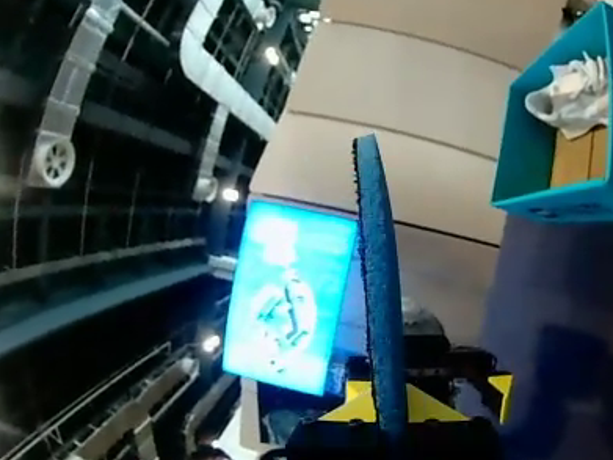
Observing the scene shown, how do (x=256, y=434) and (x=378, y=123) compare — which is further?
(x=256, y=434)

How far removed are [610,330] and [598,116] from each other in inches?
14.10

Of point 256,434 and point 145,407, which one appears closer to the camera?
point 256,434

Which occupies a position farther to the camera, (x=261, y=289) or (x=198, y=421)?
(x=198, y=421)

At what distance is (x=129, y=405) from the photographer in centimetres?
394.2

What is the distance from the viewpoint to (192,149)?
5.320m

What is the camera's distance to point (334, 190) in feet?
6.488

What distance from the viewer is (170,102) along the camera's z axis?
4574mm

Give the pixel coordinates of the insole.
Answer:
[373, 273]

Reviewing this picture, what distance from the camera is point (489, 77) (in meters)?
1.974

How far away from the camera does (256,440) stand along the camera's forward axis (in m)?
2.430

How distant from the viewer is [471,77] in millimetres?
1998

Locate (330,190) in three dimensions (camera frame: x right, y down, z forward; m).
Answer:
(0.137, -0.235, 1.978)

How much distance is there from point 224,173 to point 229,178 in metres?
0.130

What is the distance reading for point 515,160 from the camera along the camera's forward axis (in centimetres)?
58.4

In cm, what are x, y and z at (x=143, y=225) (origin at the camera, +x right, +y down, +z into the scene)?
(-260.3, -13.5, 477.0)

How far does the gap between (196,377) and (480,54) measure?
636.8cm

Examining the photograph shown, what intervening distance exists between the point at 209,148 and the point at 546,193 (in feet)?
18.139
